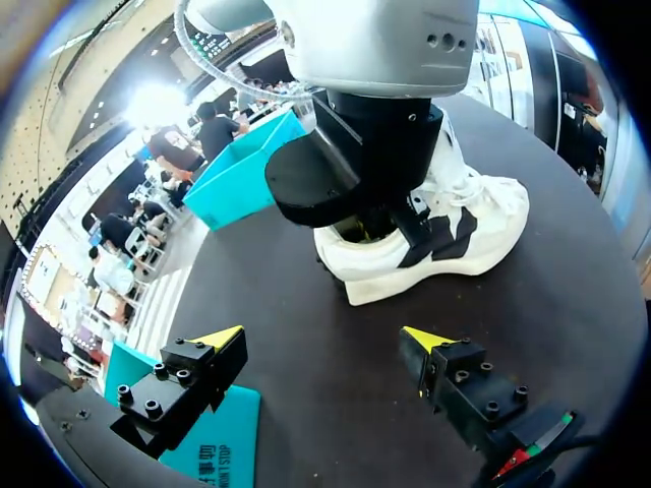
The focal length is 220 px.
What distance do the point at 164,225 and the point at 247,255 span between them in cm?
513.0

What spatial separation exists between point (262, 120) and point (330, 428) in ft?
8.896

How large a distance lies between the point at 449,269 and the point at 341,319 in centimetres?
14.2

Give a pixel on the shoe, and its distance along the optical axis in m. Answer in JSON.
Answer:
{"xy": [479, 219], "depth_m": 0.176}

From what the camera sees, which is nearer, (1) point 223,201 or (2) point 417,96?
(2) point 417,96

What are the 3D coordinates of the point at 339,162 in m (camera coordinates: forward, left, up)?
(0.124, -0.010, 0.053)

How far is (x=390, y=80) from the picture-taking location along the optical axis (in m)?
0.059

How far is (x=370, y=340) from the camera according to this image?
22.6cm

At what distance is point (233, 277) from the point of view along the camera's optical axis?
409 mm

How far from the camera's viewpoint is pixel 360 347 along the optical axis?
0.226 m

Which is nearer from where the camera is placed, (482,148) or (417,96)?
(417,96)

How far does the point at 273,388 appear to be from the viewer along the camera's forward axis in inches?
9.09

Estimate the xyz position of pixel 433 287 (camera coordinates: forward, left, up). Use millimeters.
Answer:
(229, -131, -45)

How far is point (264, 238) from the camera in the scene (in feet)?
1.447

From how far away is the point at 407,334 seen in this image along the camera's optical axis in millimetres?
97

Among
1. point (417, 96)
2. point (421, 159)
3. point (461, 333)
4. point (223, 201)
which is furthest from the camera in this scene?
point (223, 201)

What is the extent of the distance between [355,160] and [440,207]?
0.126 meters

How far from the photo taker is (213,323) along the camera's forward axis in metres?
0.352
